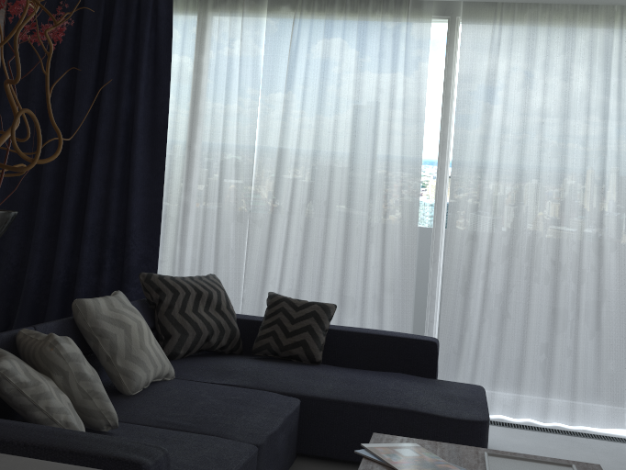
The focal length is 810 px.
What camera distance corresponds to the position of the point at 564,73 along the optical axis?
16.3 feet

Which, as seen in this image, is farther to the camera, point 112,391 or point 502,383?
point 502,383

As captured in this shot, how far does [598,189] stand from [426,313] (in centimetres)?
131

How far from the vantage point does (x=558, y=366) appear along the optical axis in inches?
198

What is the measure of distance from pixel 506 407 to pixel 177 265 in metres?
2.28

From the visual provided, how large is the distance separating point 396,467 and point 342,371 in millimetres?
1683

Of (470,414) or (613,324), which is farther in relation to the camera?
(613,324)

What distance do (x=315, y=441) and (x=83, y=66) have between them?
312 cm

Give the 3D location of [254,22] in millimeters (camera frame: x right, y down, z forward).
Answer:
(-393, -1434, 5372)

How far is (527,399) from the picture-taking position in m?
5.07

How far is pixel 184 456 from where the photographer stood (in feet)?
8.82

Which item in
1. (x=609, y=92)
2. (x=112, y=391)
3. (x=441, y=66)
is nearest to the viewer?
(x=112, y=391)

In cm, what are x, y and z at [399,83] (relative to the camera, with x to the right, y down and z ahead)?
(56, -99, 524)

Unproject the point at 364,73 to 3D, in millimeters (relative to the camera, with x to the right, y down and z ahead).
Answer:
(339, -1052, 5244)

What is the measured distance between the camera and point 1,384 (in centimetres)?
244

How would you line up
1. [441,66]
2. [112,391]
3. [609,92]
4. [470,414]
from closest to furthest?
[112,391] → [470,414] → [609,92] → [441,66]

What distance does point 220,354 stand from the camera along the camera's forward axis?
15.1 feet

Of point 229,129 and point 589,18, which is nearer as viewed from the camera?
point 589,18

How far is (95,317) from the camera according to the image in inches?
135

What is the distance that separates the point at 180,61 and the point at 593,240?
2910 millimetres

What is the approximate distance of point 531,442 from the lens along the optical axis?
15.0ft

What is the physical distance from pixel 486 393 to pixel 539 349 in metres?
0.42

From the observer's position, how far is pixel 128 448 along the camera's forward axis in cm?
209
